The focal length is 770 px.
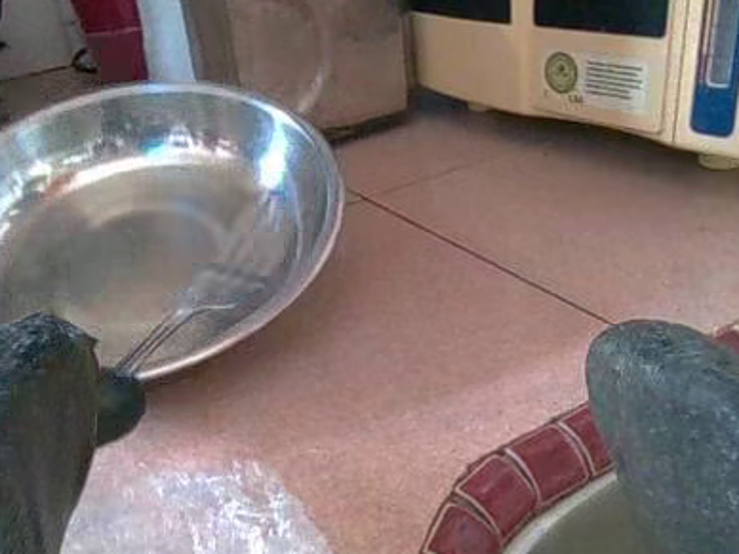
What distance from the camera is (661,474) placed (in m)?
0.08

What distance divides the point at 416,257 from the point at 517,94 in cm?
13.3

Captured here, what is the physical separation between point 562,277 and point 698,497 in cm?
22.4

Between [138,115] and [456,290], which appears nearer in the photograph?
[456,290]

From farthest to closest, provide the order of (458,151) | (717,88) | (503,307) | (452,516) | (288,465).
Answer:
(458,151)
(717,88)
(503,307)
(288,465)
(452,516)

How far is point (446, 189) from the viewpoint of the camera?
0.38m

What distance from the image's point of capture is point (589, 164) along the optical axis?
1.272 feet

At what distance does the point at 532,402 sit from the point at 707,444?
15.8 cm

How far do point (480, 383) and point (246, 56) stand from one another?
25.1 centimetres

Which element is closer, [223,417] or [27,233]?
[223,417]

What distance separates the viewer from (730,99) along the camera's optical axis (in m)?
0.31

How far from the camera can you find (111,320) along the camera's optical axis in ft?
0.93

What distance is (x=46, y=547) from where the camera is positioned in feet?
0.25

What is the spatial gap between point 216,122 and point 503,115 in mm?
198

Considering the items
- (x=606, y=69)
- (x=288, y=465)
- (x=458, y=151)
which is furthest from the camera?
(x=458, y=151)

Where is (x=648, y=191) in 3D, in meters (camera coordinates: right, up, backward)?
(0.126, 0.039, -0.355)

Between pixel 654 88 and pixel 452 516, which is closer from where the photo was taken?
pixel 452 516

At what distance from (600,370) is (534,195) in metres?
0.28

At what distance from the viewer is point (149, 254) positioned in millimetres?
310

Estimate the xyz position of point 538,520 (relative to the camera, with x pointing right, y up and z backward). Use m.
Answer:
(0.045, -0.066, -0.204)

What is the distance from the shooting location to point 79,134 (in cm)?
32.2

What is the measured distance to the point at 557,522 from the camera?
0.21 m

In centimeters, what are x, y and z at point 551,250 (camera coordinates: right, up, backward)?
(7.3, 1.1, -31.6)
